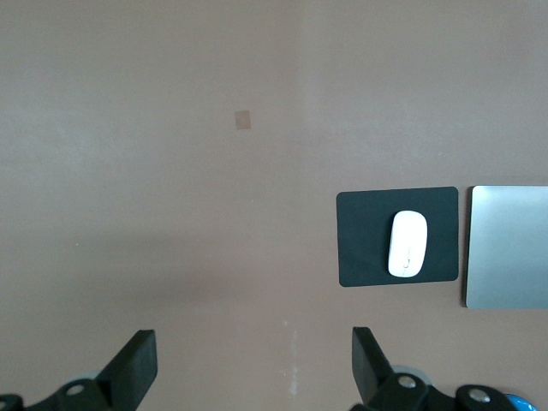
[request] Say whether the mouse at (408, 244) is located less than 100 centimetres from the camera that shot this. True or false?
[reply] true
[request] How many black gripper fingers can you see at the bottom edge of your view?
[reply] Two
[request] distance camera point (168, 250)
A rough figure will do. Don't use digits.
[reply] fifty-six centimetres
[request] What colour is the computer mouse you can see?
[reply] White
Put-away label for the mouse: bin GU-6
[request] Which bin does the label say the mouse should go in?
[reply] Bin GU-6
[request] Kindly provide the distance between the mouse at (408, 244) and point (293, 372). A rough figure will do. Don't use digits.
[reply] thirty centimetres
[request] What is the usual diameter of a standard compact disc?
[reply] 12 centimetres
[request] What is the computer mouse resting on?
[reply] The computer mouse is on a dark rectangular pad.
